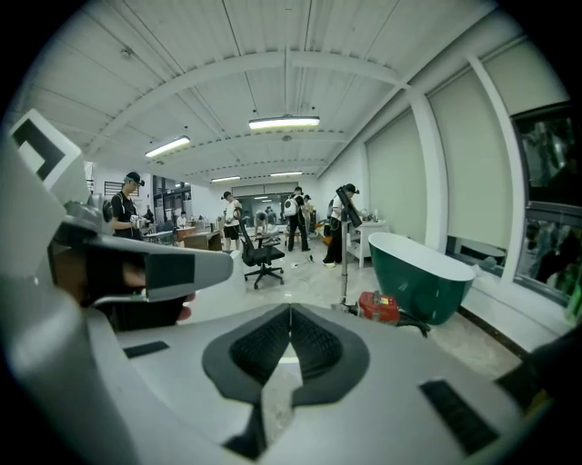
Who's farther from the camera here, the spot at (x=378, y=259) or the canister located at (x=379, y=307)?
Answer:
the spot at (x=378, y=259)
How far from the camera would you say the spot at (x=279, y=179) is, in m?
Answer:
4.73 m
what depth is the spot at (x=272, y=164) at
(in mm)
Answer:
4582 mm
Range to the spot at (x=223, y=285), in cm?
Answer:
116 cm
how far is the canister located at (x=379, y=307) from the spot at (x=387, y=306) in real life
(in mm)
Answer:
63 mm
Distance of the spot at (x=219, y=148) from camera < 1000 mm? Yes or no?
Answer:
no
